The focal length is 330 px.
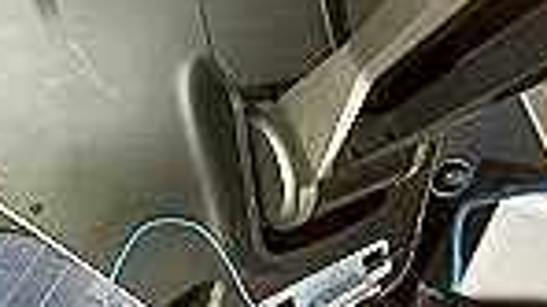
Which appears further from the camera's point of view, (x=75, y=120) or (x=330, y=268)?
(x=330, y=268)

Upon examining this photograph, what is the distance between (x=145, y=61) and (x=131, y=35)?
0.080 ft

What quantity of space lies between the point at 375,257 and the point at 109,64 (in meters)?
0.40

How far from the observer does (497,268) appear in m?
0.83

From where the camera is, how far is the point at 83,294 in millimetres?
553

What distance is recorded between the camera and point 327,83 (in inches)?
9.46

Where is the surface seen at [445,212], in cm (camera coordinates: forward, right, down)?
(104.9, 53.1, 18.4)

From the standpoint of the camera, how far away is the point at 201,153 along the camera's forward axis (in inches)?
12.40

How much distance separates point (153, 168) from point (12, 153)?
10.6 centimetres

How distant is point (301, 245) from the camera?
0.37 m

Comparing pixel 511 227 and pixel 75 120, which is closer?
pixel 75 120

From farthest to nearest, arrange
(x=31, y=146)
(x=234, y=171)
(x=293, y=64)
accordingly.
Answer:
(x=293, y=64) → (x=234, y=171) → (x=31, y=146)

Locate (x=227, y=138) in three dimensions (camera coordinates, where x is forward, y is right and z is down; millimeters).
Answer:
(304, -43, -13)

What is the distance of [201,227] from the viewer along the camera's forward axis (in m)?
0.32

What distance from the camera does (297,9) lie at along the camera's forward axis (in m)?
0.41

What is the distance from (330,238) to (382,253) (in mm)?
125

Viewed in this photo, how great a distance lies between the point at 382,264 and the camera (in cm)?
46.1

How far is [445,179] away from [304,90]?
98.2 cm

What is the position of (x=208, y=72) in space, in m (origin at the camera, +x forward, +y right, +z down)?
(0.309, -0.060, -0.075)

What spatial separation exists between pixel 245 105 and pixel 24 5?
0.624ft

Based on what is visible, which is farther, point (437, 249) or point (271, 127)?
point (437, 249)

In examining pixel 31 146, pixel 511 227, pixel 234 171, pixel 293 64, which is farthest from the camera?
pixel 511 227

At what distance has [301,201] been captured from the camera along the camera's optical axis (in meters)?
0.28
